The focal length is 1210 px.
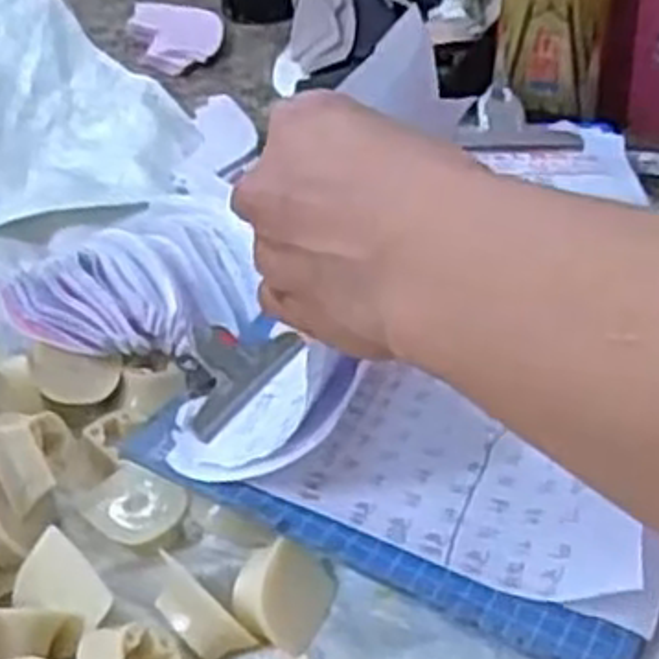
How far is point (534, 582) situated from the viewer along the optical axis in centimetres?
48.4

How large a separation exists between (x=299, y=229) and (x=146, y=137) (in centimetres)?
48.2

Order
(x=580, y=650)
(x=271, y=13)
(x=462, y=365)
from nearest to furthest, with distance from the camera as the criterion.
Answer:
1. (x=462, y=365)
2. (x=580, y=650)
3. (x=271, y=13)

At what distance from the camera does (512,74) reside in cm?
76.4

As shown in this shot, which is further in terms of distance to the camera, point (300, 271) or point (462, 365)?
point (300, 271)

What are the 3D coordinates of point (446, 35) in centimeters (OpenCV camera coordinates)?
(7.9, -20.0, 85.4)

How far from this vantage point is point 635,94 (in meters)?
0.795

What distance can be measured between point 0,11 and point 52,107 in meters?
0.148

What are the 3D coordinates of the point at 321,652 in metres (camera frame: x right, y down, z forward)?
(-0.003, 0.130, 0.483)

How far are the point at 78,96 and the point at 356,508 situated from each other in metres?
0.472

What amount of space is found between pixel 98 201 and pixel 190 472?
28.4 centimetres

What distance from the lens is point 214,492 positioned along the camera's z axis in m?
0.501

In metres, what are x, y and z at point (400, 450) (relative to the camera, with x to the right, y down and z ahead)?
(0.031, 0.053, 0.538)

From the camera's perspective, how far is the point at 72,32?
3.055ft

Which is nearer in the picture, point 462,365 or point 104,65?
point 462,365

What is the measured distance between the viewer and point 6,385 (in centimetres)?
53.5

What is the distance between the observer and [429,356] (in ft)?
0.977

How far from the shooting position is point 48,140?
0.812 meters

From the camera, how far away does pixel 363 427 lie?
1.795 ft

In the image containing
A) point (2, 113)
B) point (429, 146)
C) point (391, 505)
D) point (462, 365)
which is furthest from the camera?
point (2, 113)

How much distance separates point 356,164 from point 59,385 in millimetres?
290

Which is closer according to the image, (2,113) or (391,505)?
(391,505)
